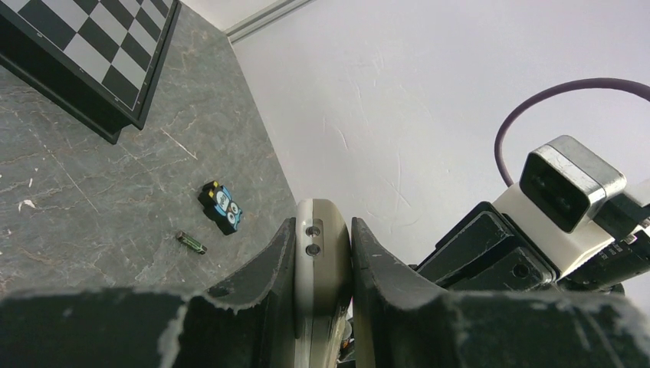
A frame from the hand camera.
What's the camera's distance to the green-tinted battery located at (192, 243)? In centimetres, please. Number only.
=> 38.7
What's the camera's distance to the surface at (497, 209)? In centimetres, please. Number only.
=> 21.8
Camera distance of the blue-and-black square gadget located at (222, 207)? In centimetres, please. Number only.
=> 45.6
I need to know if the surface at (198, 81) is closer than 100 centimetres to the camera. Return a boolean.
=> true
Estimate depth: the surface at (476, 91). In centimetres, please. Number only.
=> 75.4
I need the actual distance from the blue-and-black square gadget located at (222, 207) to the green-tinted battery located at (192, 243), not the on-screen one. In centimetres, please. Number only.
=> 8.0
